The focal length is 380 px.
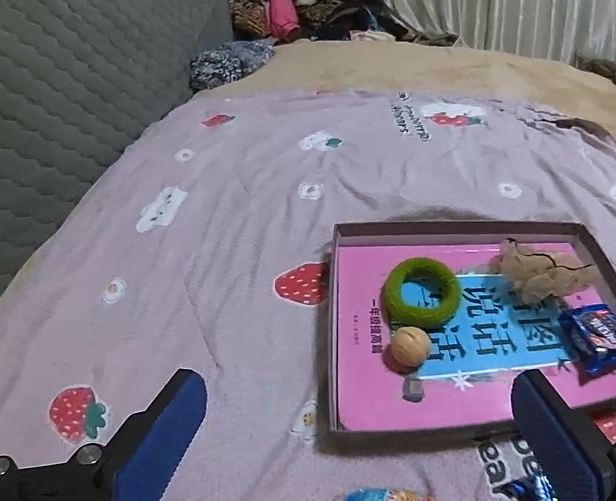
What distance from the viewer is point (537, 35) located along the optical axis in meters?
1.968

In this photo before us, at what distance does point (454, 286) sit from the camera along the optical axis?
0.331 m

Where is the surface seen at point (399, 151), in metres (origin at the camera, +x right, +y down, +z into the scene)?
(0.137, -0.153, 0.554)

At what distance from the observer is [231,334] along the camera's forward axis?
13.21 inches

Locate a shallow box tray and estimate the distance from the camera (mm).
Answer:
(604, 279), 318 mm

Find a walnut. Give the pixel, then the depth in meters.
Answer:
[407, 346], 0.284 meters

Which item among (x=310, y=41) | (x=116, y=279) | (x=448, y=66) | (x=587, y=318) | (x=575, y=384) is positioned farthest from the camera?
(x=310, y=41)

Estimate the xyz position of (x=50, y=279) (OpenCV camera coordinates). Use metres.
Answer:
(-0.335, 0.032, 0.402)

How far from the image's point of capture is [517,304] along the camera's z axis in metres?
0.329

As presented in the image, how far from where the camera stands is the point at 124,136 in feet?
2.462

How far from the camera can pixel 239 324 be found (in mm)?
344

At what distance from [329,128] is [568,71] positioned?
1157mm

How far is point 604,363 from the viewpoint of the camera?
9.54 inches

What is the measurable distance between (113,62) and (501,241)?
85.0 centimetres

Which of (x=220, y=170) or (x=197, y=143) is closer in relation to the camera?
(x=220, y=170)

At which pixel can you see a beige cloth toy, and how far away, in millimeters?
(540, 267), 304 millimeters

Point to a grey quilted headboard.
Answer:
(3, 90)

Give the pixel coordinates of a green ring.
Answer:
(421, 288)

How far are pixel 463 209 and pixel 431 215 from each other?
0.147ft

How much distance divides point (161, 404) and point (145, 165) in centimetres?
58.4

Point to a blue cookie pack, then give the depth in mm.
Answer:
(598, 335), 256 mm

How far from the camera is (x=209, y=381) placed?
0.298 metres

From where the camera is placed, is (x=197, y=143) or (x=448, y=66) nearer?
(x=197, y=143)
